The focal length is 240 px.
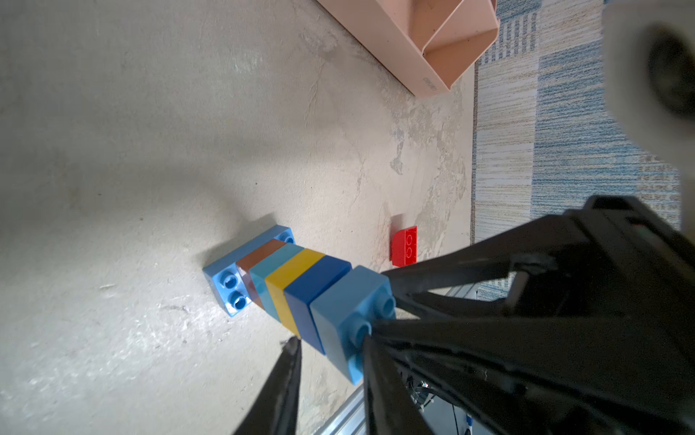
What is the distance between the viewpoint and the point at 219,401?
176mm

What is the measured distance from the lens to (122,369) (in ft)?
0.45

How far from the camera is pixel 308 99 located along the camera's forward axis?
0.21 metres

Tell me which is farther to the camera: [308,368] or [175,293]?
[308,368]

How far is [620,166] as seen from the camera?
1.420ft

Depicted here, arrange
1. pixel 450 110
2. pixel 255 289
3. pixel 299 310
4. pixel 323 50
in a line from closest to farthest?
pixel 299 310
pixel 255 289
pixel 323 50
pixel 450 110

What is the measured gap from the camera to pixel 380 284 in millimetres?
101

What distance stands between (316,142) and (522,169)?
53.4cm

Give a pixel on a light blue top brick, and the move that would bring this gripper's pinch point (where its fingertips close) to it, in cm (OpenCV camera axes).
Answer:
(346, 313), offset (0.4, -1.4, -0.2)

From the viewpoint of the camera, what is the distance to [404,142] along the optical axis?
0.34 metres

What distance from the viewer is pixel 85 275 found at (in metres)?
0.12

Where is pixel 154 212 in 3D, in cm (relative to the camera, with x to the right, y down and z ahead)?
(-10.5, 0.1, 14.1)

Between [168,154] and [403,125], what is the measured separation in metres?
0.28

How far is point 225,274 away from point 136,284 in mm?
46

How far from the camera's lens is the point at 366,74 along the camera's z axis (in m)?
0.27

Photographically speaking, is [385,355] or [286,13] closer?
[385,355]

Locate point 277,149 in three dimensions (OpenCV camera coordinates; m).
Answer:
(-0.047, -0.046, 0.194)

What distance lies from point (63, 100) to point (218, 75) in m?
0.08

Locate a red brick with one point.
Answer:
[404,247]
